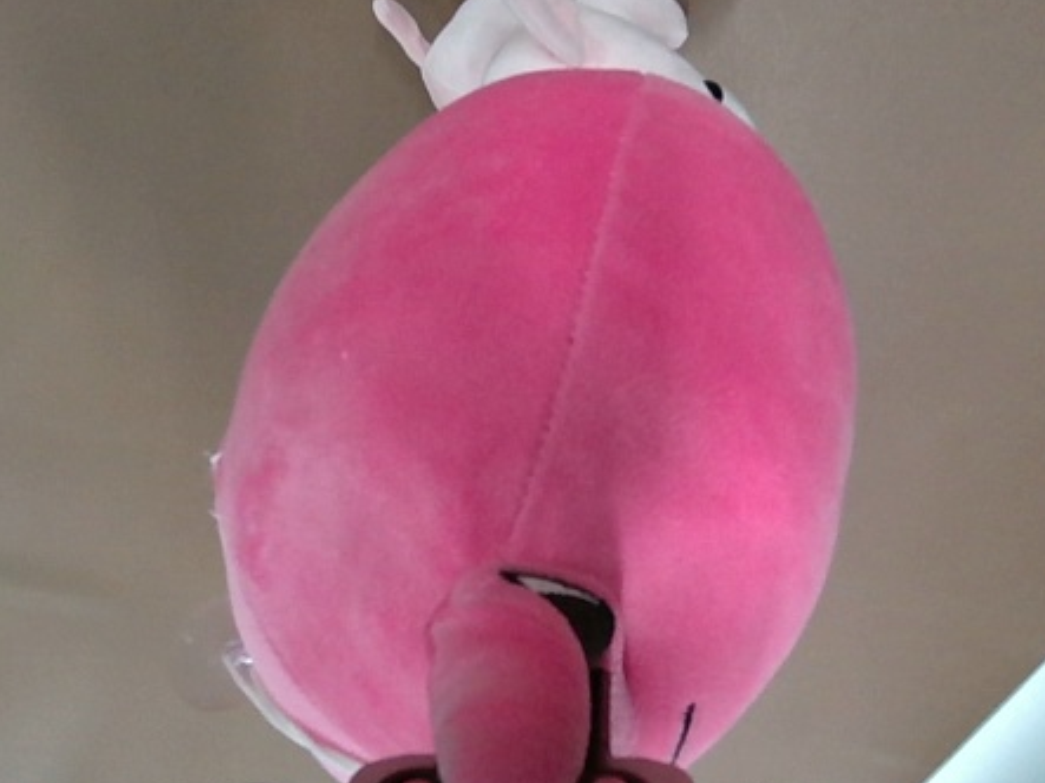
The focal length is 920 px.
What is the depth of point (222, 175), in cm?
50.9
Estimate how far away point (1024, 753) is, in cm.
82.2
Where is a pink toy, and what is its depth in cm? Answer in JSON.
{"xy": [550, 354], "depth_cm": 17.8}
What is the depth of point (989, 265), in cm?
51.2
